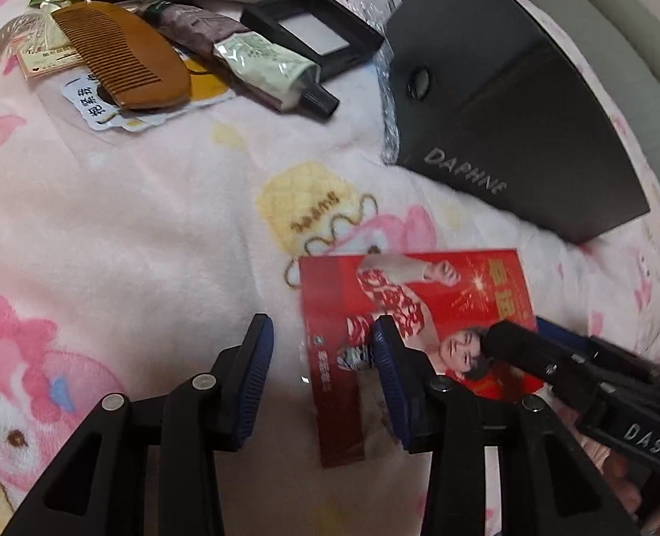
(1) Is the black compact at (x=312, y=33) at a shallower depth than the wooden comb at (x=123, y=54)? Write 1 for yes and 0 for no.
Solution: 0
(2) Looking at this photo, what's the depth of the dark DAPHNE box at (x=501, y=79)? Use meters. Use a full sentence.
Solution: From where the picture was taken, the dark DAPHNE box at (x=501, y=79) is about 0.100 meters away.
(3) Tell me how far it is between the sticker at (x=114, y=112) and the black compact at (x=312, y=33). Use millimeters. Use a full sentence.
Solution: The real-world distance between the sticker at (x=114, y=112) and the black compact at (x=312, y=33) is approximately 132 millimeters.
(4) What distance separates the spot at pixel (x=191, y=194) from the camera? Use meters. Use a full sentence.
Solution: In camera coordinates, the spot at pixel (x=191, y=194) has a depth of 0.098 meters.
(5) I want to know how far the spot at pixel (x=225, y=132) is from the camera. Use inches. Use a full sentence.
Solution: The distance from the camera to the spot at pixel (x=225, y=132) is 4.5 inches.
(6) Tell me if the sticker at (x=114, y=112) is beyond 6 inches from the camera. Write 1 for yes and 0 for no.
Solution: 0
